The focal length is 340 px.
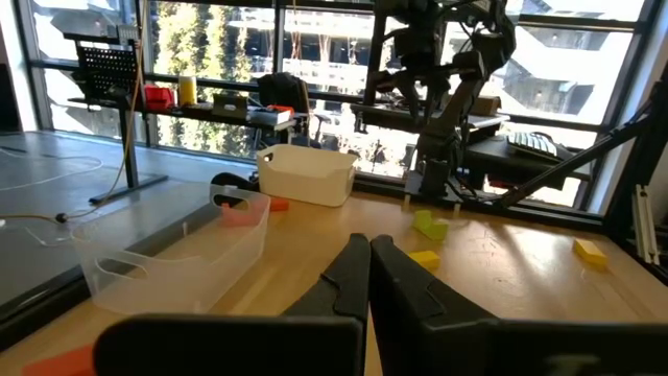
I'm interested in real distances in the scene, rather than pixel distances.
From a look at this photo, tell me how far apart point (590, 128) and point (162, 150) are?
4174 millimetres

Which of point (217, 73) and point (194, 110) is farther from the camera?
point (217, 73)

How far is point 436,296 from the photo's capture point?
65 millimetres

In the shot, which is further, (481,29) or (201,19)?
(201,19)

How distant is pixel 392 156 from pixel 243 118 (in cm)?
121.2

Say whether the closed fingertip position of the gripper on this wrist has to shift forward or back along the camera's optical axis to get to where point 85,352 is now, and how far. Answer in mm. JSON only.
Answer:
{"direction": "forward", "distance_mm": 174}

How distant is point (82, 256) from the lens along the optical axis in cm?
33.4

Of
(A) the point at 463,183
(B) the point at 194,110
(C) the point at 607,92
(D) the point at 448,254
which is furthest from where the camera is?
(C) the point at 607,92

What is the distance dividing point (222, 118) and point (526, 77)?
96.34 inches

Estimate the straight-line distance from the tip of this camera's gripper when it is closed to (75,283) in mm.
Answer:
383

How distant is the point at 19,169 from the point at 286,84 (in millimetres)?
2771

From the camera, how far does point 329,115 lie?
3.09 metres

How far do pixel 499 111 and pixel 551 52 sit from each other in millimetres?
1784

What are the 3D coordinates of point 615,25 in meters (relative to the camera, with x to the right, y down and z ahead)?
(2.125, -1.265, 2.551)

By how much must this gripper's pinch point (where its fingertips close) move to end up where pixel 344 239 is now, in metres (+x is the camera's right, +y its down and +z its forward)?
(0.003, 0.060, 0.444)

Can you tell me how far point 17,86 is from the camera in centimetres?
355.7

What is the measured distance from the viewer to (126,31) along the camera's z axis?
7.316 feet

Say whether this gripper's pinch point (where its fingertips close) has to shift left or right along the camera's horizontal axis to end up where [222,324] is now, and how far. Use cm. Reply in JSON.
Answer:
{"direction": "left", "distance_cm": 2.2}

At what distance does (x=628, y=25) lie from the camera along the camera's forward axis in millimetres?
2537

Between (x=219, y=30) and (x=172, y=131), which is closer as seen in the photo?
(x=219, y=30)

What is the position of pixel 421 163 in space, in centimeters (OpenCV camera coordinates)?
(19.2, -6.4, 76.9)

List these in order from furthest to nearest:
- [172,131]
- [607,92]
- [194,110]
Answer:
[172,131] → [607,92] → [194,110]

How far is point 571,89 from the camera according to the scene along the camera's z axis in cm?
274.4

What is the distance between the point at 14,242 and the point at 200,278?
245.8cm

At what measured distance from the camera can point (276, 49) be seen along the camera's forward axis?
9.901 ft

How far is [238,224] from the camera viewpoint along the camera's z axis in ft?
1.77

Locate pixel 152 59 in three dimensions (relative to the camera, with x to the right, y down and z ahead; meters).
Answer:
(-1.772, -1.277, 3.229)
